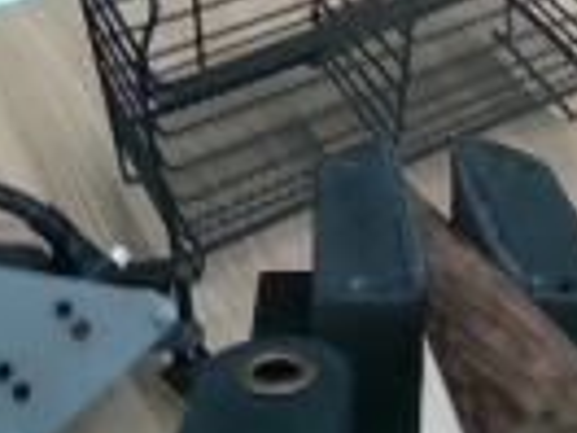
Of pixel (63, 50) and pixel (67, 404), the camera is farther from pixel (63, 50).
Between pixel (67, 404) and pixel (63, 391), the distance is 0.004 m.
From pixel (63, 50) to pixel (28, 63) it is 0.019 m.
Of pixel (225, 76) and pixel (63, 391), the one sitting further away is pixel (225, 76).
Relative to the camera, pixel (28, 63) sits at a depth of 0.489 m.
